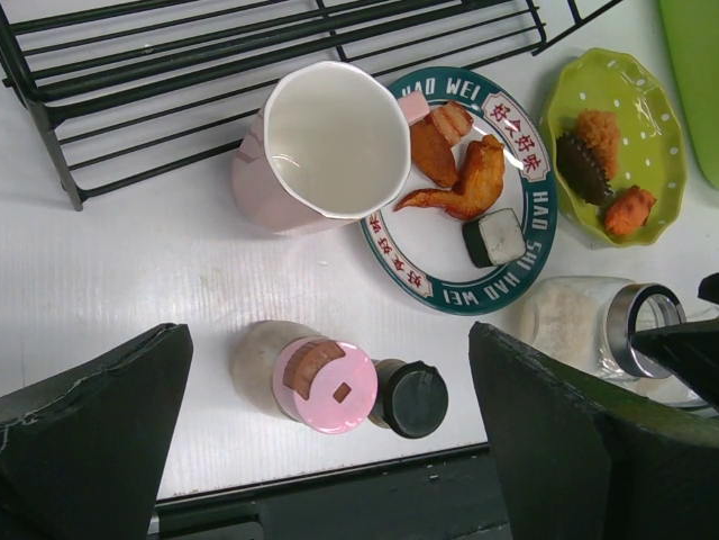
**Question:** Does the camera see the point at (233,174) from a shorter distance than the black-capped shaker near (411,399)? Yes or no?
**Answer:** No.

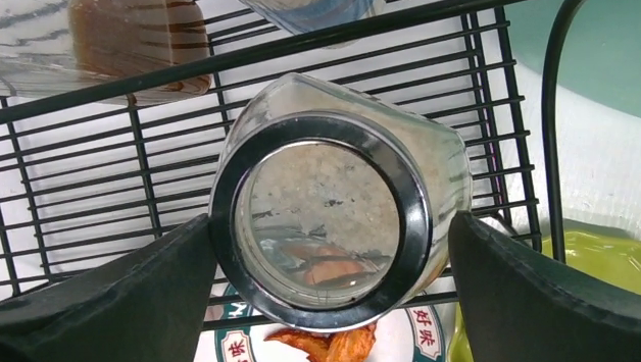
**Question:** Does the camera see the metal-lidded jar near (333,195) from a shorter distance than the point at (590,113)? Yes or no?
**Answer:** Yes.

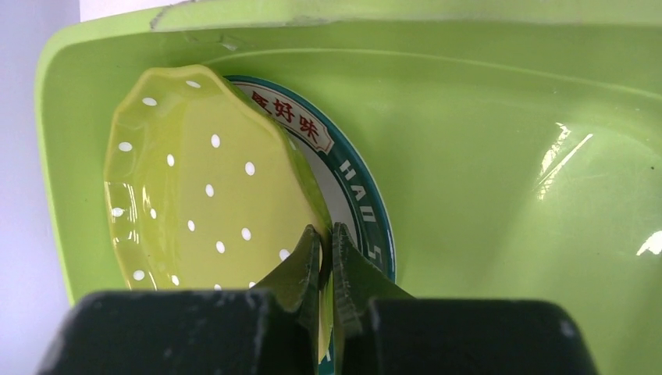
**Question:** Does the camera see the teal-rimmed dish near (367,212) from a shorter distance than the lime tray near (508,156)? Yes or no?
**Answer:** No.

